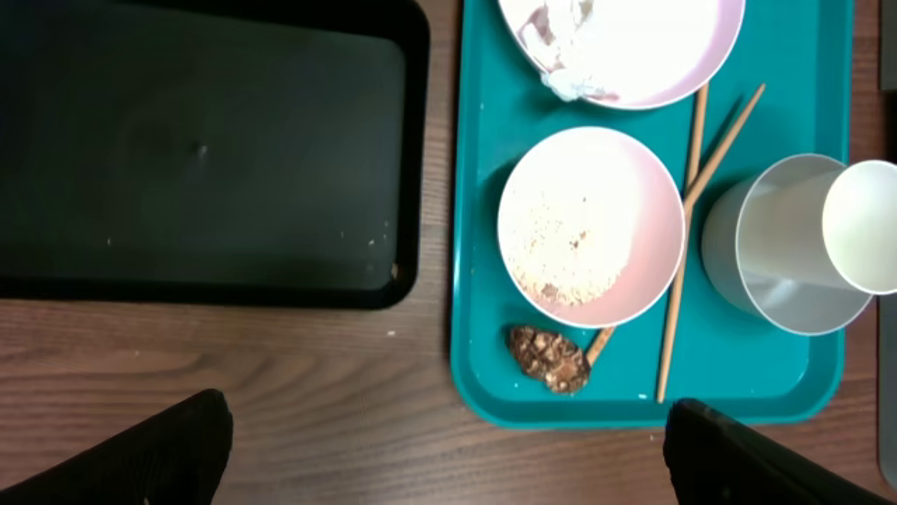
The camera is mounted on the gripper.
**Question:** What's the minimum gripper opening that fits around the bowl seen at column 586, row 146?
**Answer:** Approximately 11.5cm

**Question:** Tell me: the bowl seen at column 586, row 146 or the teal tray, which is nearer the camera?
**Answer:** The bowl

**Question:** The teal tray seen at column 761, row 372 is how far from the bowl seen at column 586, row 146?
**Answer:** Approximately 22.8cm

